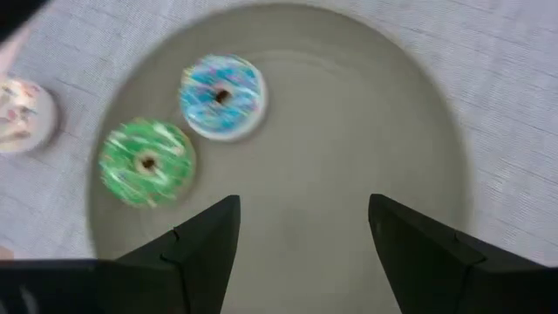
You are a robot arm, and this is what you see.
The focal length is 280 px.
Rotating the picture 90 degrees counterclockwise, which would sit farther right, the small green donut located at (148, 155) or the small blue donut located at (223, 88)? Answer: The small green donut.
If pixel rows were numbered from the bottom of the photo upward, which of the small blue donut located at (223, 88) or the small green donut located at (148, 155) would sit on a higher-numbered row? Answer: The small blue donut.
